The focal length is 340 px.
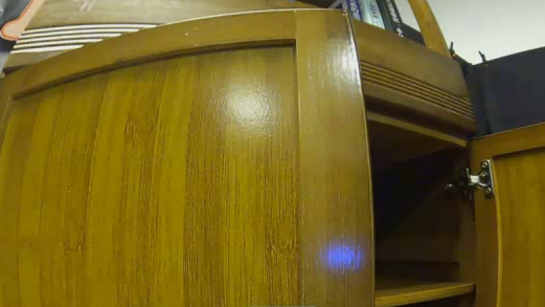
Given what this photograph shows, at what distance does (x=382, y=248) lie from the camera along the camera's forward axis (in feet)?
1.830

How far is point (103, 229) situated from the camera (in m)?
0.146

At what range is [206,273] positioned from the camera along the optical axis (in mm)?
144

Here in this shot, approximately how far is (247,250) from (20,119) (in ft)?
0.538

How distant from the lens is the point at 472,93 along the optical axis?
1.056 m

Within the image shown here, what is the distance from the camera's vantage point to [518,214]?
32.1 centimetres

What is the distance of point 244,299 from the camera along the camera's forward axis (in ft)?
0.460

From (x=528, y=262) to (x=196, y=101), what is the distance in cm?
39.2

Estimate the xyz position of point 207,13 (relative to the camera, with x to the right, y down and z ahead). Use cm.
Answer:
(-6.4, -16.8, 31.4)

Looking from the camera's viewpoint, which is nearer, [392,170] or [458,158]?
[458,158]

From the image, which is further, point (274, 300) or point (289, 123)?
point (289, 123)

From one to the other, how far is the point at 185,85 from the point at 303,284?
13.9 cm

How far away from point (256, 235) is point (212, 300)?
1.61 inches

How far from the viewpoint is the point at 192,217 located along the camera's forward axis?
0.155 meters

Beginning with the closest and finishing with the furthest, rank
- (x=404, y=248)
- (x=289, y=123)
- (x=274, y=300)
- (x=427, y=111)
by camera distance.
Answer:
(x=274, y=300)
(x=289, y=123)
(x=427, y=111)
(x=404, y=248)

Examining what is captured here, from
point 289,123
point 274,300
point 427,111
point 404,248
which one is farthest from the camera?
point 404,248

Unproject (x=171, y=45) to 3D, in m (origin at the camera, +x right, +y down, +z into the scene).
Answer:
(-0.062, -0.082, 0.198)

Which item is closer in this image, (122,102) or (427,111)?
(122,102)

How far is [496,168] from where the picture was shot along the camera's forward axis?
0.365 m

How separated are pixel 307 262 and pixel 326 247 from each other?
12 mm

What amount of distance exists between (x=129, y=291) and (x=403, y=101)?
13.62 inches

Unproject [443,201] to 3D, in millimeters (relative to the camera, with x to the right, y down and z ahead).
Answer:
(249, 66, 441)

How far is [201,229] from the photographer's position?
0.153m
